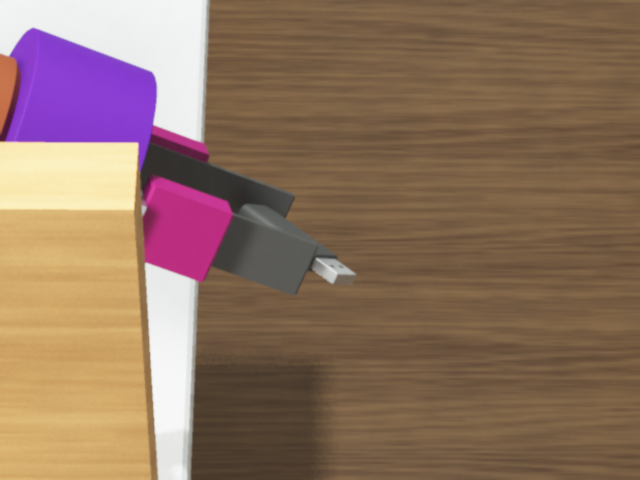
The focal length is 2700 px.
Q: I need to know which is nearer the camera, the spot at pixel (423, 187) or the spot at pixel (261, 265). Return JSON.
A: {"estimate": "spot at pixel (261, 265)"}
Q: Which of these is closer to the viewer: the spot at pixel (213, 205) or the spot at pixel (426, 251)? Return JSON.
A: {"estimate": "spot at pixel (213, 205)"}
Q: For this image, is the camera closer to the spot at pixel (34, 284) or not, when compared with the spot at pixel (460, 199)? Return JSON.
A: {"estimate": true}
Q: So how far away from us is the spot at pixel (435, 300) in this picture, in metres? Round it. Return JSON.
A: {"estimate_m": 2.2}
